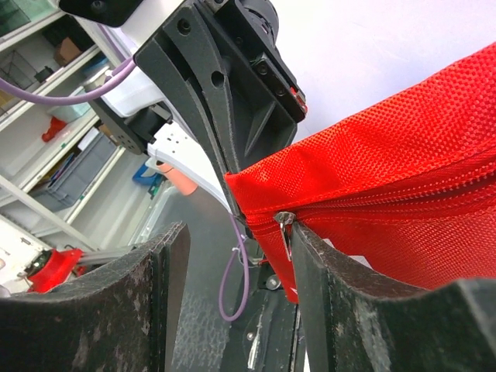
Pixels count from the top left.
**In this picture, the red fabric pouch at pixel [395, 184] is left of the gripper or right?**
Right.

